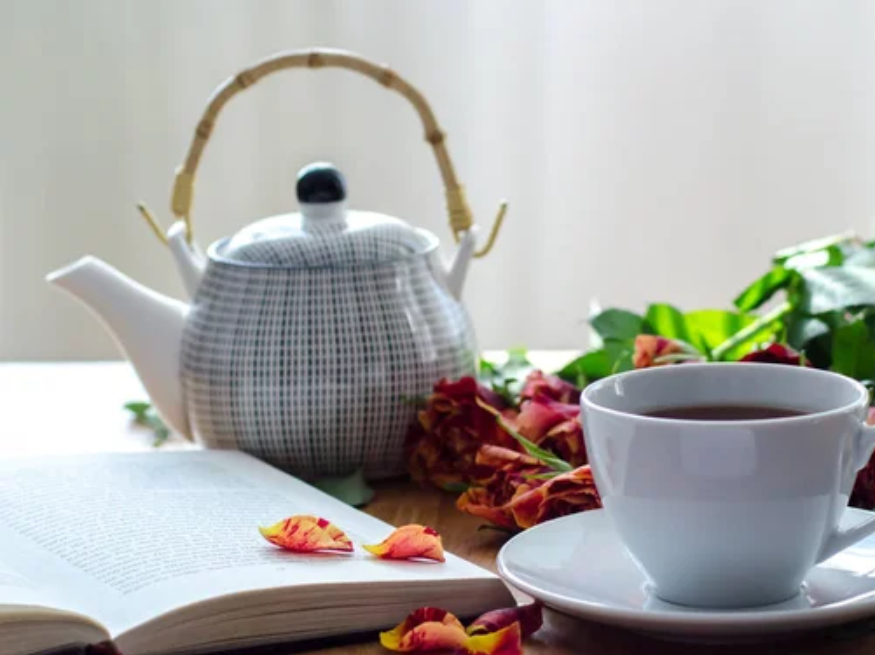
Operator: Tell me if the white teapot is wider than 330 mm. Write 1 for yes and 0 for no.
Robot: 0
Operator: What does the teapot spout located at [135, 329] measure lengthwise? I need it in mm.
Robot: 92
Operator: Compute the real length of the teapot lid. I need it in mm.
Robot: 94
Operator: What's the depth to the teapot lid? I need it in mm.
Robot: 907
Operator: What's the bamboo teapot handle located at [325, 60]'s width? I need it in mm.
Robot: 141
Operator: How far from the camera would you say the white saucer is? I need it in mm.
Robot: 709
Operator: Let me know the depth of the white teacup. I need it in mm.
Robot: 678
